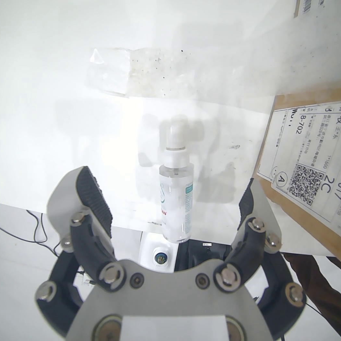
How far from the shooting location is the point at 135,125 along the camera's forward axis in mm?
180

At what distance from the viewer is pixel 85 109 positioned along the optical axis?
174 mm

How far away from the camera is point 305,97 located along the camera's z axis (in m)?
0.127

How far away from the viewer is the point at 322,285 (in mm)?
664

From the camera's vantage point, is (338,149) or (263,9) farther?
(263,9)

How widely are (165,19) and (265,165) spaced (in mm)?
185

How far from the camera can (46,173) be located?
0.200 m

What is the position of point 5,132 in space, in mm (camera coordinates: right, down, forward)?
(-208, -48, 181)

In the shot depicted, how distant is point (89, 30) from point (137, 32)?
0.162ft

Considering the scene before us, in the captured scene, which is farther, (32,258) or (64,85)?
(32,258)

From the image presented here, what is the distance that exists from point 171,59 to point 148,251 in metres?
0.624

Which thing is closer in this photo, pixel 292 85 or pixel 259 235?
pixel 259 235

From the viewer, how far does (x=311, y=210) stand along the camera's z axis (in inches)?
4.33

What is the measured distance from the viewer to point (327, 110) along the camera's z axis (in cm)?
10.5

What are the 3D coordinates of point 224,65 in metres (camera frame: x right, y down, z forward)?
(0.057, -0.110, 0.159)

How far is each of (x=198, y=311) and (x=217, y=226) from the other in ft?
0.628

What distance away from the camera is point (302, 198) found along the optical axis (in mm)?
120
